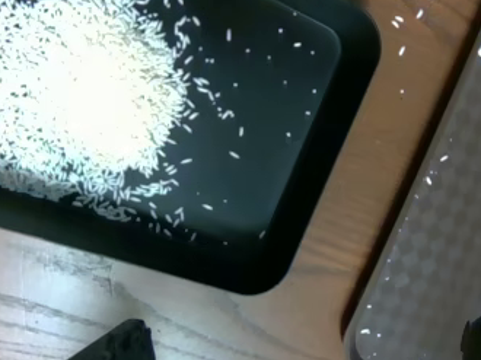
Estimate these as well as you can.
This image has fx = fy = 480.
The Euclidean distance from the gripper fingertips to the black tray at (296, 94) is two hundred thirty-four millimetres.
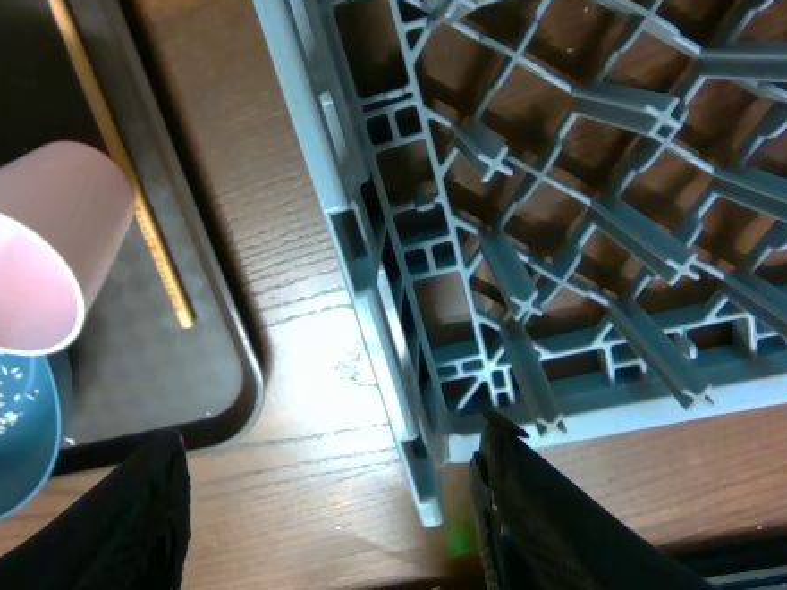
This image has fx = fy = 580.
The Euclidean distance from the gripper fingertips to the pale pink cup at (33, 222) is one hundred seventy-six millimetres.
